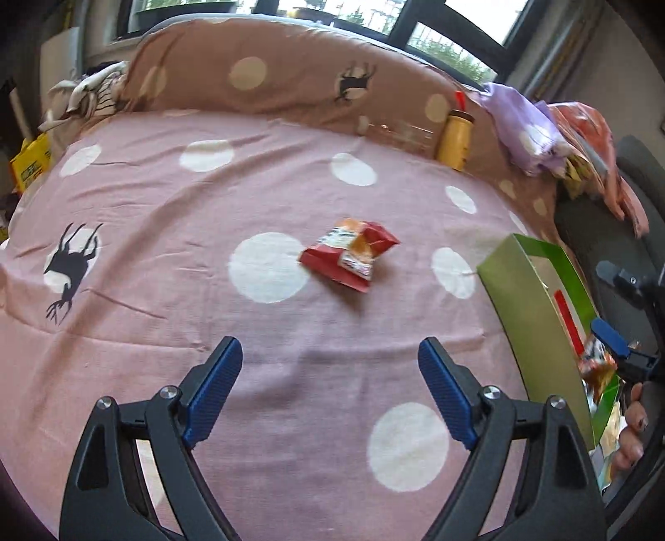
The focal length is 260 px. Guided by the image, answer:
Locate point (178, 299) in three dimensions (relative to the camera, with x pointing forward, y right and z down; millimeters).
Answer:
(164, -115, 20)

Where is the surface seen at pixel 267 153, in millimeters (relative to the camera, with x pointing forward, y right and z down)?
(286, -81, -147)

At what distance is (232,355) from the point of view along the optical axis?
101mm

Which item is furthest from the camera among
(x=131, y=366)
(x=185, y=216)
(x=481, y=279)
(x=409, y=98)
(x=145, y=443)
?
(x=409, y=98)

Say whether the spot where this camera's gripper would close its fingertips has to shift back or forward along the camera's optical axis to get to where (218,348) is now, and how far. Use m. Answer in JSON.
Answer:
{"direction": "back", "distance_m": 0.033}

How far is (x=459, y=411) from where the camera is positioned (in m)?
0.07

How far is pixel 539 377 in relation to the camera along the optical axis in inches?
7.44

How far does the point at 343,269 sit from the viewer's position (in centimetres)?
21.0

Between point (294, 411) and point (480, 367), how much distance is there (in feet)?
0.59

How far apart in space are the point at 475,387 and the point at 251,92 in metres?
0.52

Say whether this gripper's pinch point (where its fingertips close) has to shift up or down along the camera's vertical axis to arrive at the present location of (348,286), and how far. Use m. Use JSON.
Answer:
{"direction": "up", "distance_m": 0.024}

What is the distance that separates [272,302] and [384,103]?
1.509 ft

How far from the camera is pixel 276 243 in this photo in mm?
223

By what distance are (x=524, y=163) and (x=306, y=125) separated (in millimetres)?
530

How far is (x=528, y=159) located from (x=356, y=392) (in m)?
0.65

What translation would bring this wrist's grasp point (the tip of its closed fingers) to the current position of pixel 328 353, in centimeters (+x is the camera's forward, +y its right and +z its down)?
(4.9, -0.3, 2.4)

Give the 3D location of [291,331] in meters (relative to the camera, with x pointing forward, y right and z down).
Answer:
(0.181, -0.030, 0.043)

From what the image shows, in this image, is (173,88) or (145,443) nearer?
(145,443)

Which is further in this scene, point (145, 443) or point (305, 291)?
point (305, 291)

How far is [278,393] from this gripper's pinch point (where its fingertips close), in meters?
0.06

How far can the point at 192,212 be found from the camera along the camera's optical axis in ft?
0.69

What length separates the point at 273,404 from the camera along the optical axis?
14.6cm

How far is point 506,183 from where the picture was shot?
1.868 feet

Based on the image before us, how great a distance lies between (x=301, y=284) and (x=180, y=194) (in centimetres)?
14.7

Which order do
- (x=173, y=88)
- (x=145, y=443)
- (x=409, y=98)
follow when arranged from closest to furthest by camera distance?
(x=145, y=443) → (x=173, y=88) → (x=409, y=98)

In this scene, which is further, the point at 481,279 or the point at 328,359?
the point at 481,279

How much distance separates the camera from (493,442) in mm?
47
